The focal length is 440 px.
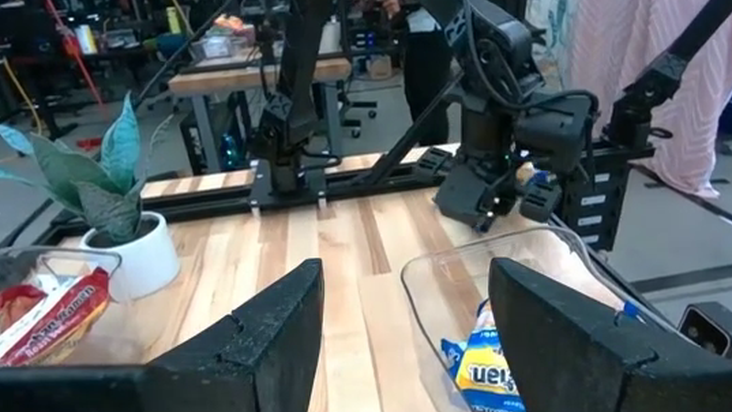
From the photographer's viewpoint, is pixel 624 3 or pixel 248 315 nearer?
pixel 248 315

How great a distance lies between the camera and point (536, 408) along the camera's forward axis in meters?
0.083

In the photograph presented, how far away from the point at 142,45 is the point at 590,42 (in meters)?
3.447

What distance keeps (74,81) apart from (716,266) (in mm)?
4934

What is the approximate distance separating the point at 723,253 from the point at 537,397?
8.213ft

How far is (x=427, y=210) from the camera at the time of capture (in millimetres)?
721

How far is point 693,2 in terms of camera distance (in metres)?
2.067

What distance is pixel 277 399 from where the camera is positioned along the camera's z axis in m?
0.069

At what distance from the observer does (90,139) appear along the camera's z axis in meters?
3.882

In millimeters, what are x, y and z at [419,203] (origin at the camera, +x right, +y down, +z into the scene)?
(89, -4, 742)

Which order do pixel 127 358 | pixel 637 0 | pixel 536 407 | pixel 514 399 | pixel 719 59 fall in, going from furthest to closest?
pixel 637 0 → pixel 719 59 → pixel 127 358 → pixel 514 399 → pixel 536 407

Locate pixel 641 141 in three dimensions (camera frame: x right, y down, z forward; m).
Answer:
(0.524, -0.123, 0.830)

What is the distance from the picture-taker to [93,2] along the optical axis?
365.8 centimetres

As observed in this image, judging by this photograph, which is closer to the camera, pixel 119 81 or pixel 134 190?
pixel 134 190

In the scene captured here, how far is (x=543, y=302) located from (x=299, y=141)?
2.044 ft

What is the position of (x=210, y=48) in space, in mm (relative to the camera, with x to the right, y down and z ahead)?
(-823, -833, 2314)

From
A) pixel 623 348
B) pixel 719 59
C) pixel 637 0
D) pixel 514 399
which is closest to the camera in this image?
pixel 623 348

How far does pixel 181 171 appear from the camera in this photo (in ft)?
9.704

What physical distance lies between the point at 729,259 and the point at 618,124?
1.627 m

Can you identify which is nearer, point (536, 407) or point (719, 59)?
point (536, 407)

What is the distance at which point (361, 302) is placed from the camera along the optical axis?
531 mm

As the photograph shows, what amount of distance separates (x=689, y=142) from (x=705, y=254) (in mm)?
691

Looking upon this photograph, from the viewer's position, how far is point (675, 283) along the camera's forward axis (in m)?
1.840
